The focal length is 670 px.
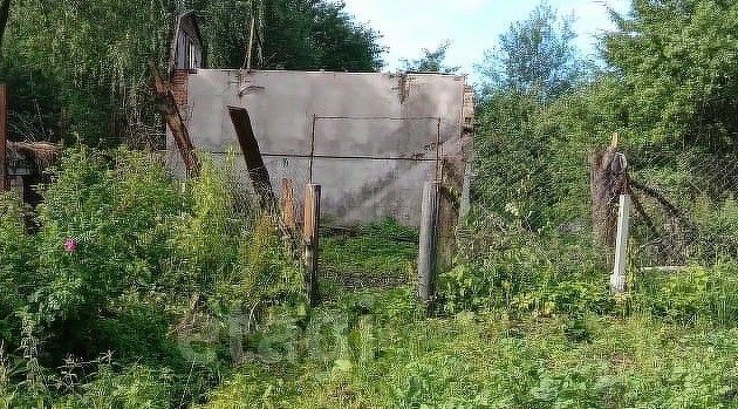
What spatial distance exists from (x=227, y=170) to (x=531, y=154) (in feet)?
23.9

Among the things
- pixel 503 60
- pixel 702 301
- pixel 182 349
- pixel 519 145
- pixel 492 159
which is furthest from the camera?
pixel 503 60

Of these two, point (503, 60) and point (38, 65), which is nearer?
point (38, 65)

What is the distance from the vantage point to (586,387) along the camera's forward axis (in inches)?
151

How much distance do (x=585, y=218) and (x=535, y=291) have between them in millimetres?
1469

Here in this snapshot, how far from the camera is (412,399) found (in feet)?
13.6

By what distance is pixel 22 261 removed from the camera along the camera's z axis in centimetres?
441

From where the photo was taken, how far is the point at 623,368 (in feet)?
17.0

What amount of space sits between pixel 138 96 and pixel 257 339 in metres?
11.0

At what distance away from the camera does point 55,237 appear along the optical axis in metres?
4.69

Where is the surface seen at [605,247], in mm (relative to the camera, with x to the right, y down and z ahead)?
(2398, 449, 7278)

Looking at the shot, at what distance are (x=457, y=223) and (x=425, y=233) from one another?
55 centimetres

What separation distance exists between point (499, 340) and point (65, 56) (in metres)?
13.4

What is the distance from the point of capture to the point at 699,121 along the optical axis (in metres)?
14.7

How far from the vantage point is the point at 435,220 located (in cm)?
661

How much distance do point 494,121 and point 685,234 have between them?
338 inches

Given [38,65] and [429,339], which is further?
[38,65]

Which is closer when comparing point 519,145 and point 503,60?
point 519,145

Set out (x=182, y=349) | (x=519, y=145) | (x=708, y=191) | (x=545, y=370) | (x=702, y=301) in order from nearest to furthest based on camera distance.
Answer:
(x=545, y=370), (x=182, y=349), (x=702, y=301), (x=708, y=191), (x=519, y=145)

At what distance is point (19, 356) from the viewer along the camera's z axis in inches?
164

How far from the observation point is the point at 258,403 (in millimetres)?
4589

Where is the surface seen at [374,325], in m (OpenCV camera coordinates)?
(0.03, 1.08, 6.02)

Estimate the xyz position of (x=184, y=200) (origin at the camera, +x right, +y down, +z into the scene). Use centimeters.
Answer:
(-178, -3, 624)
